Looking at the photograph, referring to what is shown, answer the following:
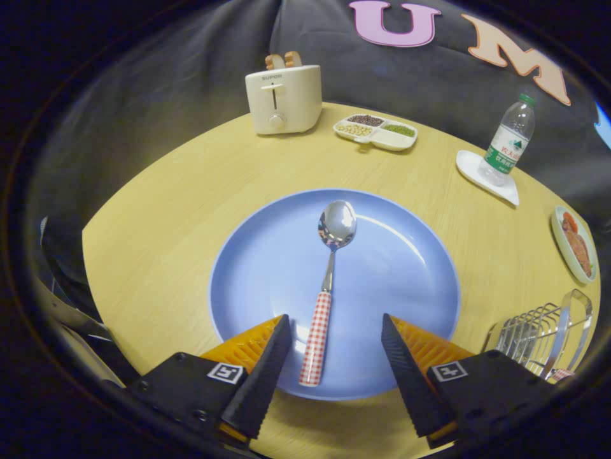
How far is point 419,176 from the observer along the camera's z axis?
10.82 inches

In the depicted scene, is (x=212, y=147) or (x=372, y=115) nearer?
(x=212, y=147)

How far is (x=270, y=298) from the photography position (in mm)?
176

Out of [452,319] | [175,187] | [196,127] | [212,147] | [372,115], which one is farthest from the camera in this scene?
[196,127]

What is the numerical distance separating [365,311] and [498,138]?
0.376m

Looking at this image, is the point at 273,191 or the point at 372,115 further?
the point at 372,115

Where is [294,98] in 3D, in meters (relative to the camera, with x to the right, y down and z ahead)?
(-0.032, -0.273, 0.310)

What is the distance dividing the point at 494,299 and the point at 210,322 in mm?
300

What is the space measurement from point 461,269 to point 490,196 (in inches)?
7.41

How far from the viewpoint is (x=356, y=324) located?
0.502 ft

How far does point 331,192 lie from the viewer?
22.3cm

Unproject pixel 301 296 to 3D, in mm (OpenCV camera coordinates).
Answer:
(-5, 67, 175)

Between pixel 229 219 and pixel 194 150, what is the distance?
0.321 m

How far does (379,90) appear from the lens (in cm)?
47.3

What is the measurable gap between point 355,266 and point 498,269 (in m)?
0.180

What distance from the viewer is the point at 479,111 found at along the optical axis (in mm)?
316

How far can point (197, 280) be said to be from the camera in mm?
206

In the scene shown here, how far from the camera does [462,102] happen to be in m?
0.333

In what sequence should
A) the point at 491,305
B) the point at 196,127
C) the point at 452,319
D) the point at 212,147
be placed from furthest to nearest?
1. the point at 196,127
2. the point at 212,147
3. the point at 491,305
4. the point at 452,319

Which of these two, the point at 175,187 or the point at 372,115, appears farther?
the point at 372,115

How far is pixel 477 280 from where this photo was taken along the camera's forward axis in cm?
16.1

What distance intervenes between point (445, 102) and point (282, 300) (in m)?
0.650

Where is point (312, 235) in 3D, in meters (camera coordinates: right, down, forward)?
(0.007, 0.007, 0.213)
